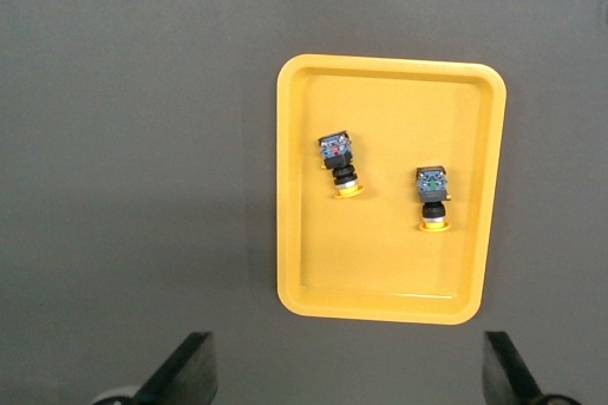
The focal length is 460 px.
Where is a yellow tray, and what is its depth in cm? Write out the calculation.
Position in the image: (355, 256)
Opposite edges: (378, 318), (393, 59)
Apparent size = √((393 − 378)² + (318 − 59)²) = 259 px
Actual size ≈ 33.2 cm
Distance = focal length × actual size / apparent size = 460 × 33.2 / 259 = 59.0 cm
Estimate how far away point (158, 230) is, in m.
0.613
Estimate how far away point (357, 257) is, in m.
0.611
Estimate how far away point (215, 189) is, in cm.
59.6
